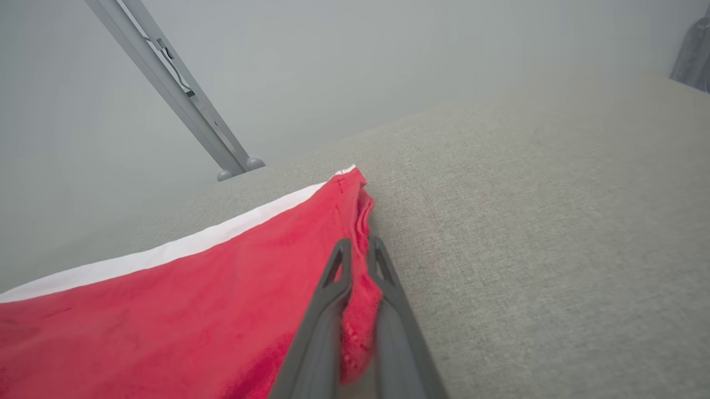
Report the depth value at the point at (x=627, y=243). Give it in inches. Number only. 5.0
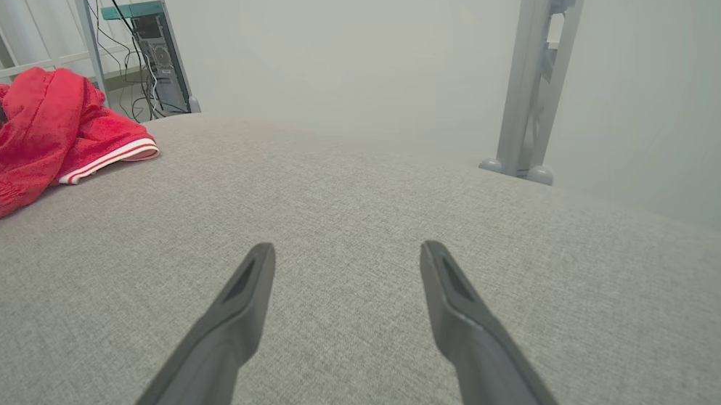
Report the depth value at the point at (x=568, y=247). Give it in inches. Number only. 8.5
